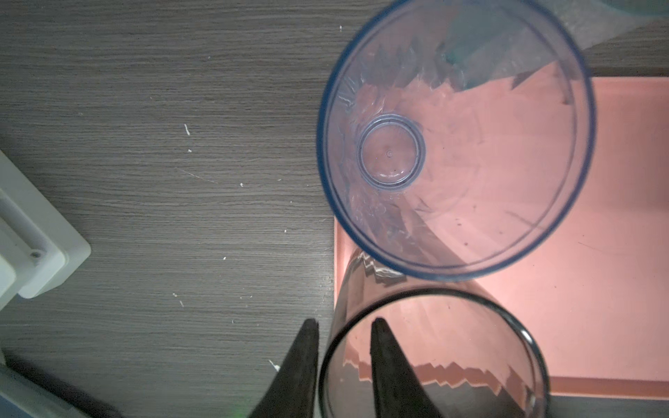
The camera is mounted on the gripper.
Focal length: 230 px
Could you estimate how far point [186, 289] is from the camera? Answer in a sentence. It's 24.3 centimetres away.
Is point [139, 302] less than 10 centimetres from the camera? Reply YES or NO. NO
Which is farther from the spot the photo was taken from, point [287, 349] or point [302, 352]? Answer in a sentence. Point [287, 349] is more distant.
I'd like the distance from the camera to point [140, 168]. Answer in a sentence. The depth is 22.4 centimetres.
